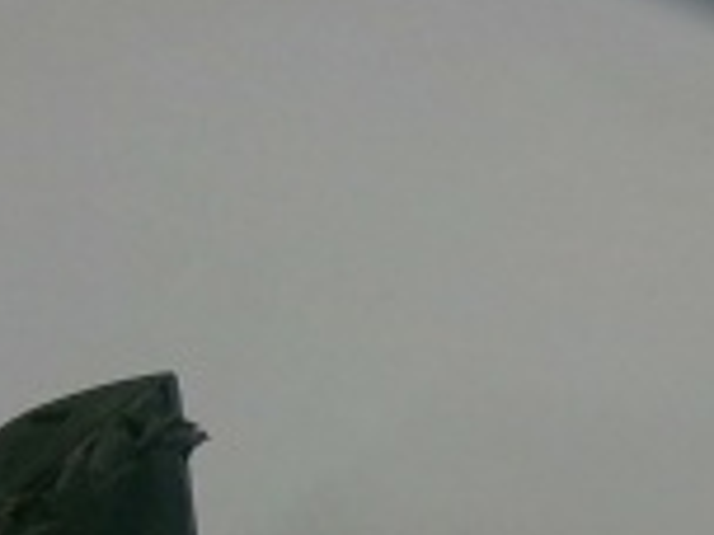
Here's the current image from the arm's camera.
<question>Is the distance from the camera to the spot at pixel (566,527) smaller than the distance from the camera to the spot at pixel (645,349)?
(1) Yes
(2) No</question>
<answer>(1)</answer>
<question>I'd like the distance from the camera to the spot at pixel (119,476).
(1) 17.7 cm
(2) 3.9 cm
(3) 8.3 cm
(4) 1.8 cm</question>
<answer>(3)</answer>
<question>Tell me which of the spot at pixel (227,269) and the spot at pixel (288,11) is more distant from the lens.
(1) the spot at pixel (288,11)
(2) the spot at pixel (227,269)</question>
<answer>(1)</answer>
